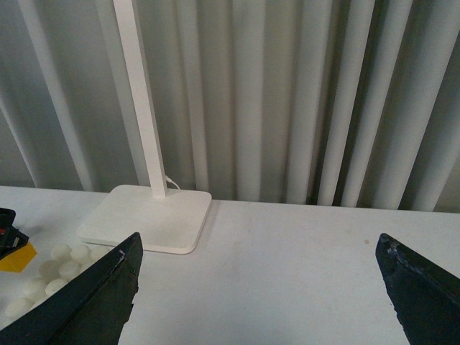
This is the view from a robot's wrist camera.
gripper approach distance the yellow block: 19.1 centimetres
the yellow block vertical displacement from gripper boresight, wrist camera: 21.8 centimetres down
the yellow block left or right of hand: left
